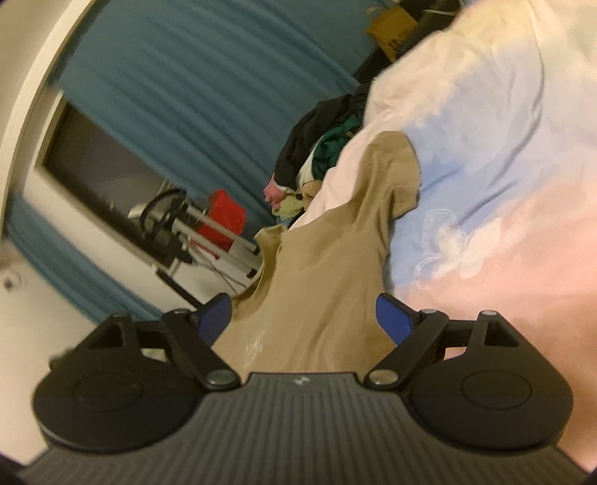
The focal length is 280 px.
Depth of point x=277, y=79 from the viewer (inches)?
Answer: Close to 56.0in.
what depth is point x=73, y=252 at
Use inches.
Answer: It's roughly 61.2in from the lens.
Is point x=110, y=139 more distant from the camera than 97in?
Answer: No.
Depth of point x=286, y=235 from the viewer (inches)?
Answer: I'd say 19.8in.
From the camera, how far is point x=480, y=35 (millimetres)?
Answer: I'd say 281mm.
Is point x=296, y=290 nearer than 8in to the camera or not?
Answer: No.
